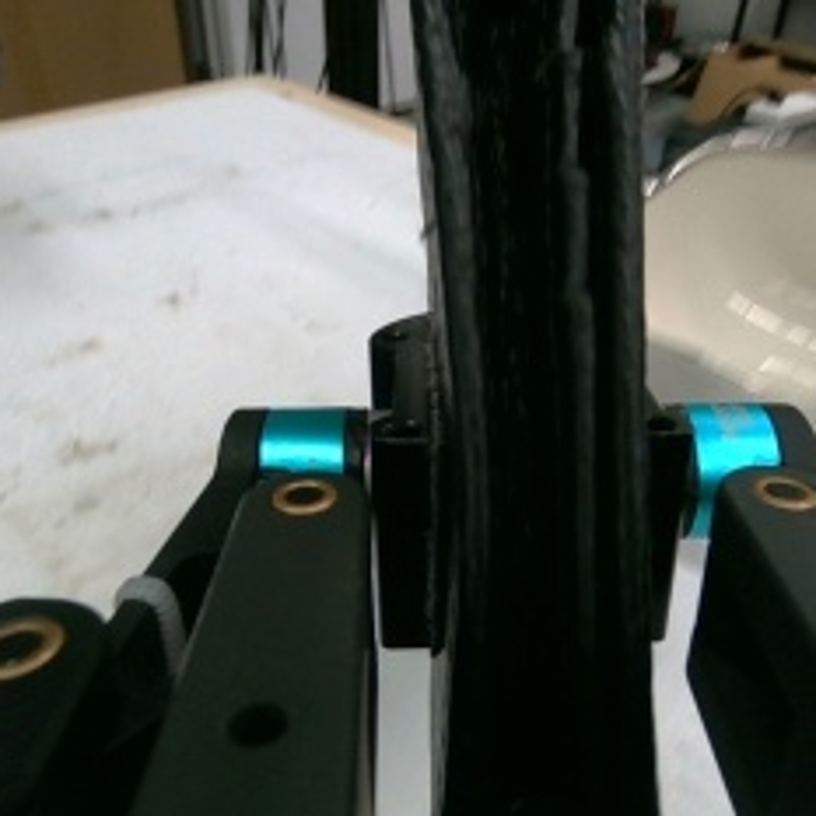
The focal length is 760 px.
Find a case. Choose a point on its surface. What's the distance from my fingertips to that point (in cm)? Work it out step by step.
Where the fingertips would meet: at (500, 463), depth ~ 11.2 cm
Case: at (534, 211), depth ~ 7.0 cm
Ahead = object depth - fingertip depth = 7.0 - 11.2 = -4.2 cm
Right of the fingertips ~ 0.0 cm
Down from the fingertips ~ -2.6 cm
Straight-line distance = sqrt(ahead**2 + right**2 + down**2) = sqrt((-4.2)**2 + 0.0**2 + (-2.6)**2) = 4.9 cm
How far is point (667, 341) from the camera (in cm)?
23.6
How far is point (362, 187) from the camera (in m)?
0.503
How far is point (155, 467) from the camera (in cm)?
28.4
